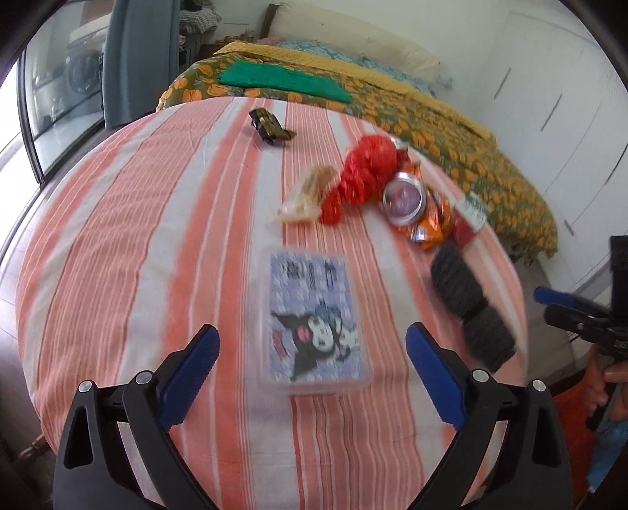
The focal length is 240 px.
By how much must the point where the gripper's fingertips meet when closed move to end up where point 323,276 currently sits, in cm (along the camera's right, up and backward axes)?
(0.6, 2.6, -1.5)

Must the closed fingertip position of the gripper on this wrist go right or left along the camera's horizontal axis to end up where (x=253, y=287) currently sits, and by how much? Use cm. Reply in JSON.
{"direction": "left", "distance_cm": 4.2}

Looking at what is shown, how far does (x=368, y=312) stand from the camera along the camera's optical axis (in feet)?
0.59

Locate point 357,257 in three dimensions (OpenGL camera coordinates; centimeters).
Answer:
(3.9, 0.5, -21.1)

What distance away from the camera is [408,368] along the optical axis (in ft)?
0.51

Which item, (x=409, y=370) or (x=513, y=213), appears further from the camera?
(x=513, y=213)

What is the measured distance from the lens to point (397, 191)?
0.784 ft

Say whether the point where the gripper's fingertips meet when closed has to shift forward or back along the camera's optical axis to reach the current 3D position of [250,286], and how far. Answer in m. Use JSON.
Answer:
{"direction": "forward", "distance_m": 0.035}

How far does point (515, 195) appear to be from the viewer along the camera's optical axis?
67.8cm

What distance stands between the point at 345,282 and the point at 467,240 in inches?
7.49

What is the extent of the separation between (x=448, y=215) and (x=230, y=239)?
218 millimetres

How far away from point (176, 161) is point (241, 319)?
202 mm

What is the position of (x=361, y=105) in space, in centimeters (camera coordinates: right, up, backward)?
(12.6, 41.1, -52.4)

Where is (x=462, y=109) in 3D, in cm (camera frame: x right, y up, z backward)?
(182.8, 187.6, -207.4)

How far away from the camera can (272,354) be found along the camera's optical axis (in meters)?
0.11

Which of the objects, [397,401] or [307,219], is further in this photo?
[307,219]

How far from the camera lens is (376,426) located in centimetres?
12.6

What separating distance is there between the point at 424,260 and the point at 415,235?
29 mm

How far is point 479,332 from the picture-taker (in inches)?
6.21

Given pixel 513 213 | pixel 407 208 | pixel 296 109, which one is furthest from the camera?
pixel 513 213

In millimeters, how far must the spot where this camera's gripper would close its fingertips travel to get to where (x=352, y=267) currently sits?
85

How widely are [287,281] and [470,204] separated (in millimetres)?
299

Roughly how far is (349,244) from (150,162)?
24.2 centimetres

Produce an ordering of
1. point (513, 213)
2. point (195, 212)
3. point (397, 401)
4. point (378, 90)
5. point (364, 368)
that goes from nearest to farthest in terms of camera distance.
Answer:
1. point (364, 368)
2. point (397, 401)
3. point (195, 212)
4. point (513, 213)
5. point (378, 90)

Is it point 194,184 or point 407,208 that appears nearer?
point 194,184

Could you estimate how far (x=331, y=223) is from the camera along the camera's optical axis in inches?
8.90

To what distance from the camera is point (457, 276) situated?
18.5 centimetres
